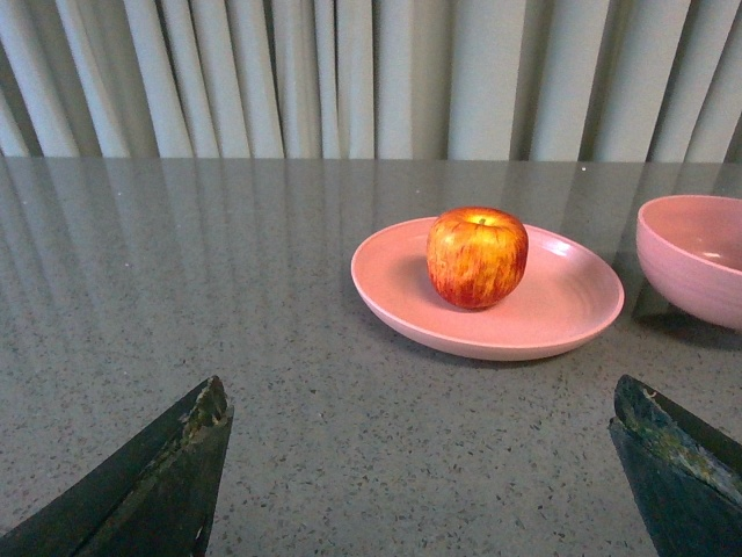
Horizontal move in the image needed to bring the round red-and-yellow streaked apple to the bowl @ [689, 234]: right.
The side of the image the plate @ [568, 296] must move toward to reach the bowl @ [689, 234] is the right.
